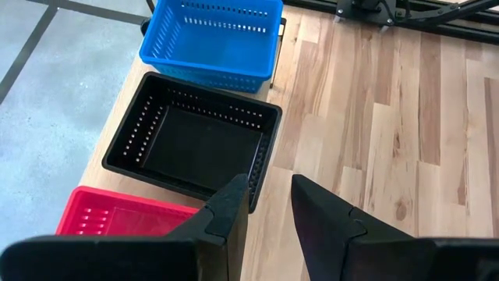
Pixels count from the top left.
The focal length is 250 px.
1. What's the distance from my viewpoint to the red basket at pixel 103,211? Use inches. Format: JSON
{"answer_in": 10.3}
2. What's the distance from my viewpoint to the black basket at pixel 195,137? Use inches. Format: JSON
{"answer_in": 12.0}
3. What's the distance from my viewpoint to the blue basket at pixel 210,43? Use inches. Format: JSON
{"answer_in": 13.8}
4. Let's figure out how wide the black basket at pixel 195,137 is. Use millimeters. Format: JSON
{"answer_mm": 154}
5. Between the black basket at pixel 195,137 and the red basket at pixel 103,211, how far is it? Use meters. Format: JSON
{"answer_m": 0.125}
